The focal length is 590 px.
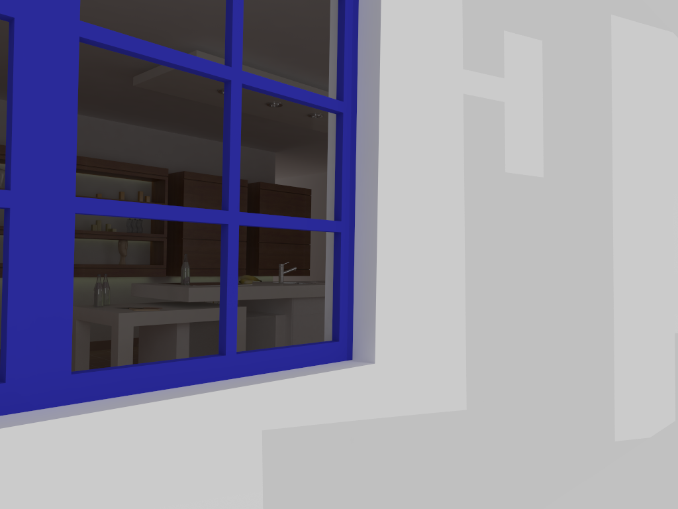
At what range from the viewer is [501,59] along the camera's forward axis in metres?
2.14

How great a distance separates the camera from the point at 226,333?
1367mm

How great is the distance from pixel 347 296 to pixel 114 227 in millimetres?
5345

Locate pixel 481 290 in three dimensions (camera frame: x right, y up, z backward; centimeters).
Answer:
(50, -13, -204)

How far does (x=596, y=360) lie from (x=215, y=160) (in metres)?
5.64

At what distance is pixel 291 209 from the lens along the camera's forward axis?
7.85 meters

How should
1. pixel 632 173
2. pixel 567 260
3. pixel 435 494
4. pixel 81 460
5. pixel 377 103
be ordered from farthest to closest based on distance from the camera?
pixel 632 173 > pixel 567 260 > pixel 435 494 > pixel 377 103 > pixel 81 460

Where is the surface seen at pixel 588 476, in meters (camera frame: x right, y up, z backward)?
(1.17, -1.04, -2.75)

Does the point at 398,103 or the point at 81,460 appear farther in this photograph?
the point at 398,103

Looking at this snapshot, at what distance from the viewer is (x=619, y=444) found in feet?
10.0

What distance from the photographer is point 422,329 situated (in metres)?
1.79

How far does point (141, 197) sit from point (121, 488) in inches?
223

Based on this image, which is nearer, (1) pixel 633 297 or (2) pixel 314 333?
(1) pixel 633 297

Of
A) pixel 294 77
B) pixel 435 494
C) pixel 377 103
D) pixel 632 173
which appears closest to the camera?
pixel 377 103

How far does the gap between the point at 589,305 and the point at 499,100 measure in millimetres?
1178

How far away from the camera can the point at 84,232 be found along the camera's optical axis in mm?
5857

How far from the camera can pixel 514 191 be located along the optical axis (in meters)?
2.21

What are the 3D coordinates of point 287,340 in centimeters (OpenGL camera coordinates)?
(-43, -71, -482)

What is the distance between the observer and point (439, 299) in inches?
73.1

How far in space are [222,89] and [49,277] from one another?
12.7ft

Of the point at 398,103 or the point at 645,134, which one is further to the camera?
the point at 645,134

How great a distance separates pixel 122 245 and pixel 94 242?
287mm

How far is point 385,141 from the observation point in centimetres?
166
